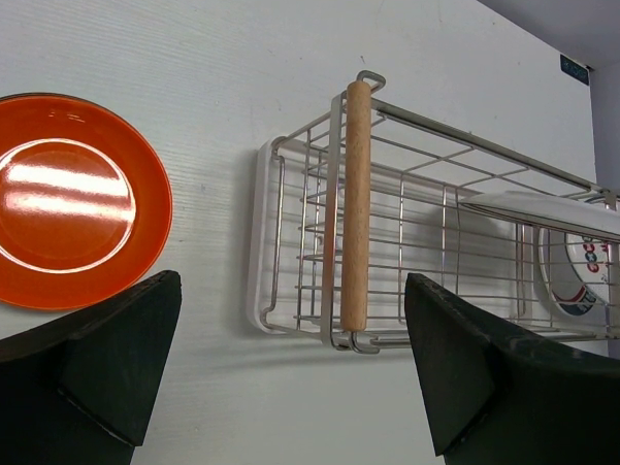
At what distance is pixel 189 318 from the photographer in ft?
1.14

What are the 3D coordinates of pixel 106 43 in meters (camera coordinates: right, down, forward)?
(-0.169, -0.157, 0.332)

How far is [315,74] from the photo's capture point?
0.44 metres

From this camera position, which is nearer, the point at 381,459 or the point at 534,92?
the point at 381,459

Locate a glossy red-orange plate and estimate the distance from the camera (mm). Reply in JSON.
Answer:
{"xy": [60, 201], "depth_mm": 298}

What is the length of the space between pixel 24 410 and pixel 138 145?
281 millimetres

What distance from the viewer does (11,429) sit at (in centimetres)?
6.5

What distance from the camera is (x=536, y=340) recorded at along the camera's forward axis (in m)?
0.08

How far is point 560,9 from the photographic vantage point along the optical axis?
2.200 ft

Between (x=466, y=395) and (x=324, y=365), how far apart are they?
34.0cm

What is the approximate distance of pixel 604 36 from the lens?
2.428 ft

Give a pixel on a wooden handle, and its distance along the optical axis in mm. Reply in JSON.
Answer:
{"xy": [357, 201], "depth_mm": 229}

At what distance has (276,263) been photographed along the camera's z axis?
1.238 feet

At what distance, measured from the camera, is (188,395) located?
340 millimetres

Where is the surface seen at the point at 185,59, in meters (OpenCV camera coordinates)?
(-0.114, -0.158, 0.367)

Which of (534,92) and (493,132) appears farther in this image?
(534,92)

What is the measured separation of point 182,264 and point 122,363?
0.830 feet

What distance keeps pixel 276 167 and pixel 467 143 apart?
0.564 feet
